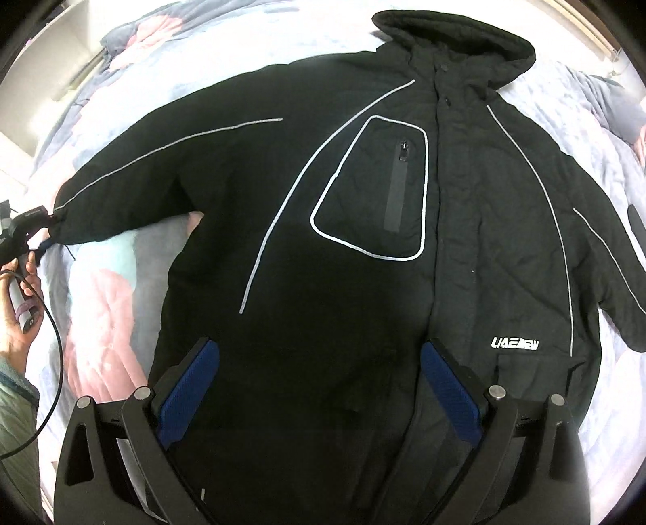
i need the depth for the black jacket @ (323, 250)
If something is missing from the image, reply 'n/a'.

About 205 mm.

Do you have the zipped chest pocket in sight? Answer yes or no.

Yes.

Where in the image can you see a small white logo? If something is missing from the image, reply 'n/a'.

(515, 343)

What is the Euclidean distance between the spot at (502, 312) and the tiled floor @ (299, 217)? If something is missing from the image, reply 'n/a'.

n/a

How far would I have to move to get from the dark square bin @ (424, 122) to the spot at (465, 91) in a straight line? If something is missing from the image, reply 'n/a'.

n/a

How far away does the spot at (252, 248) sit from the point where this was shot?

About 208 mm.

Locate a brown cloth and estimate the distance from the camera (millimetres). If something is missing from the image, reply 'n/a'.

n/a

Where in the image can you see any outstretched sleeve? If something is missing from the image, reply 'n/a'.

(161, 161)

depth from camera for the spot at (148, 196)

About 216 mm.

